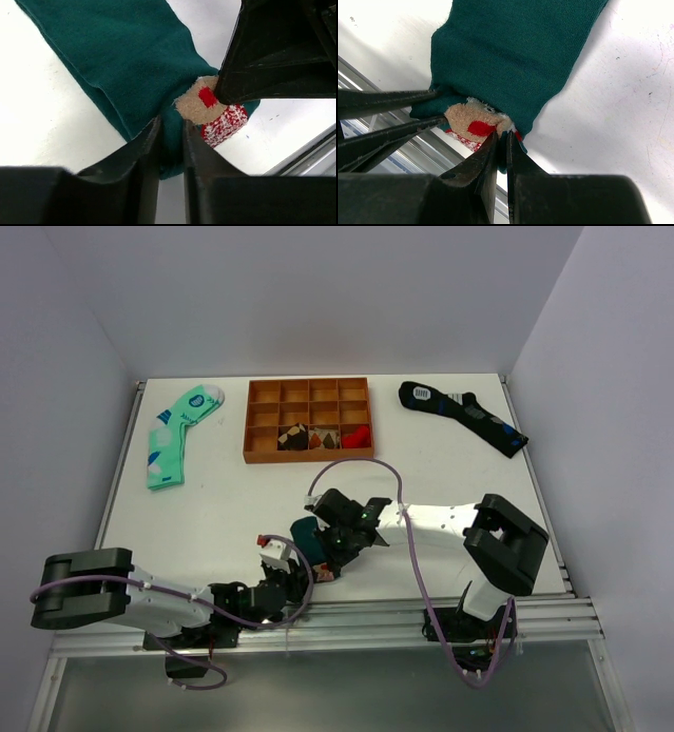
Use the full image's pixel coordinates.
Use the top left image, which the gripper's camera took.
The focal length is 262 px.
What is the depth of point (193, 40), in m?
0.205
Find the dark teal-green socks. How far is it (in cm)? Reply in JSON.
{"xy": [103, 44], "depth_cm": 16.8}
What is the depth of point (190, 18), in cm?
21.0
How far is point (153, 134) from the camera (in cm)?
11.5
